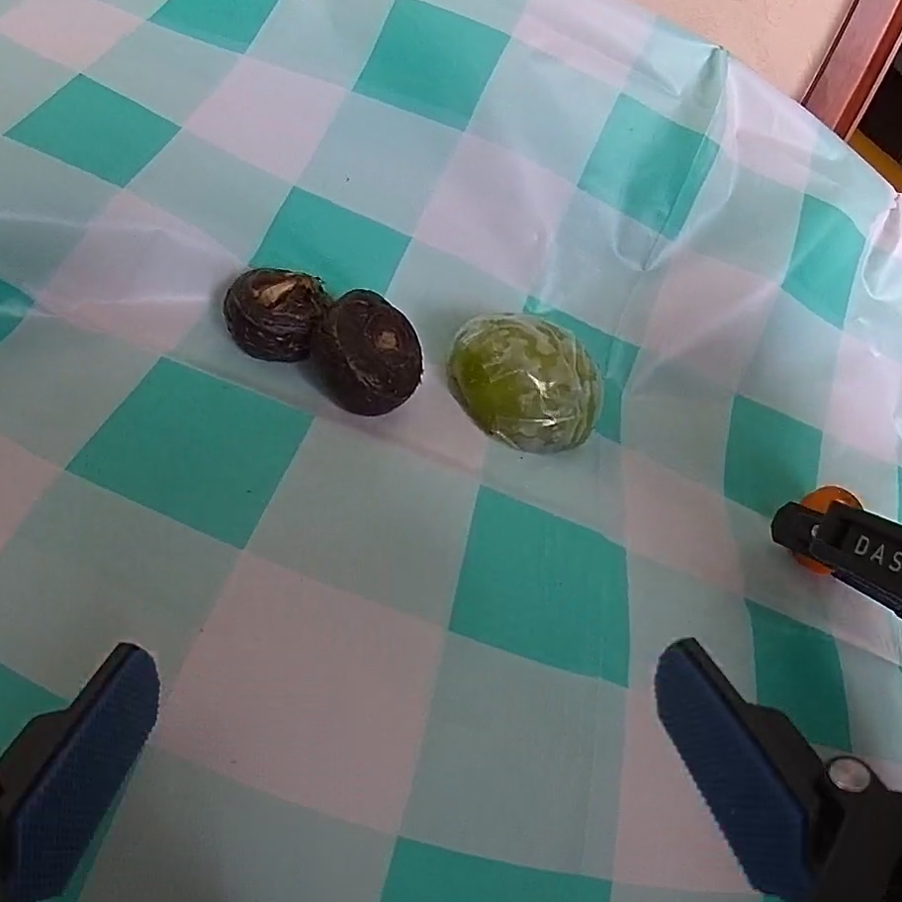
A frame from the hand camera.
Would a rightward swipe starting at the green fruit near (523, 379), as seen by the camera, head toward the dark wrinkled fruit near (364, 343)?
no
If a text caption were centered exactly between the dark wrinkled fruit near (364, 343) and the green fruit near (523, 379), on which side of the caption would the green fruit near (523, 379) be: right or left?
right
